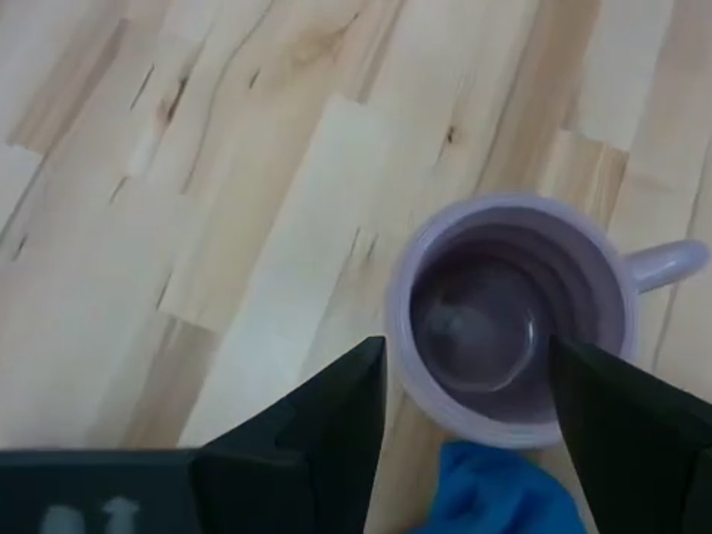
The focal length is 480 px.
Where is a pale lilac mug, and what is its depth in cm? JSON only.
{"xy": [457, 312], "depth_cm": 24.1}
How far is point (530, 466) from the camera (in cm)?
21.4
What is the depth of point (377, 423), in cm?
9.3
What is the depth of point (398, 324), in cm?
15.3
